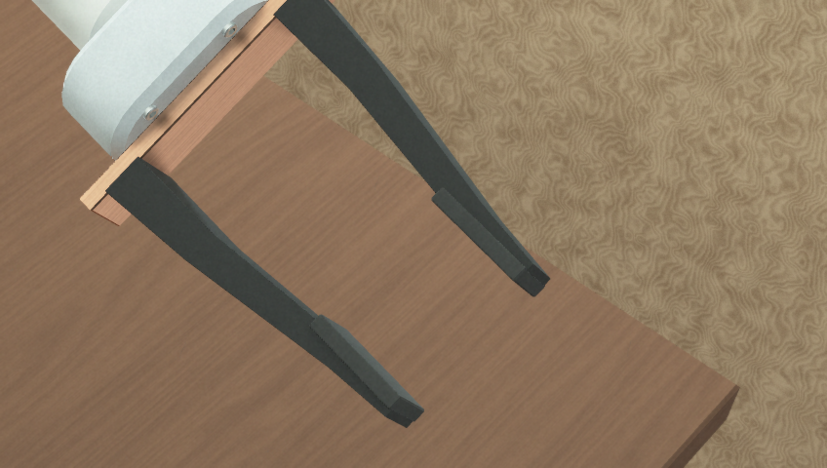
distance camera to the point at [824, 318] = 159.8cm
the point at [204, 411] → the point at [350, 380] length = 45.5cm
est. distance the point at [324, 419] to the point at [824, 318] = 50.2cm
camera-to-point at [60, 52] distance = 132.6cm
